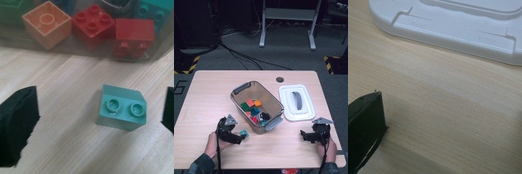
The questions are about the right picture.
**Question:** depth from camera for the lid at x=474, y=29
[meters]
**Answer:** About 0.120 meters from the camera.

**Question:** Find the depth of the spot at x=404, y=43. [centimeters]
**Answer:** Around 12.9 centimeters.

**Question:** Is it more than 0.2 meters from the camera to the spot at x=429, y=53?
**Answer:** no

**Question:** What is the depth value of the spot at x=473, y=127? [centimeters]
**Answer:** Looks like 9.5 centimeters.

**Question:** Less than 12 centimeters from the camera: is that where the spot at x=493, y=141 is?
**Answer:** yes

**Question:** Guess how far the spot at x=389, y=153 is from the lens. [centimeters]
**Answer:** Maybe 9.2 centimeters.

